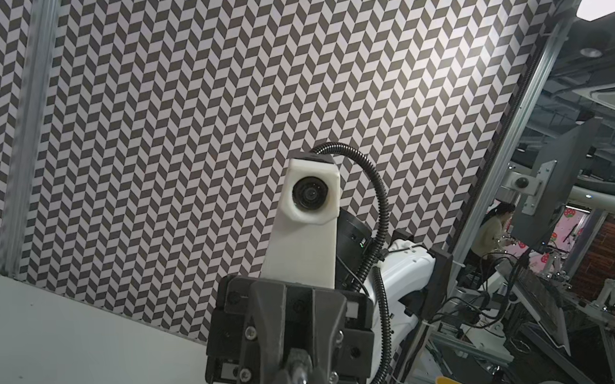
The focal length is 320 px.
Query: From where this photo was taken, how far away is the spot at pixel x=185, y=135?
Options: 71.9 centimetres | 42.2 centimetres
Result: 71.9 centimetres
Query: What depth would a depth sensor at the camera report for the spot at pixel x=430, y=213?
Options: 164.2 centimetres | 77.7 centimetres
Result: 77.7 centimetres
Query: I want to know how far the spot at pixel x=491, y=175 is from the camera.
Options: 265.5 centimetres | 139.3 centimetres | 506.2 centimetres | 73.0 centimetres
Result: 73.0 centimetres
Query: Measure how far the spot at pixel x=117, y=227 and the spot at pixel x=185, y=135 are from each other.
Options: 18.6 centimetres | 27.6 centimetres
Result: 27.6 centimetres
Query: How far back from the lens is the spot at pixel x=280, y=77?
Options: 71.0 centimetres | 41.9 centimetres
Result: 71.0 centimetres
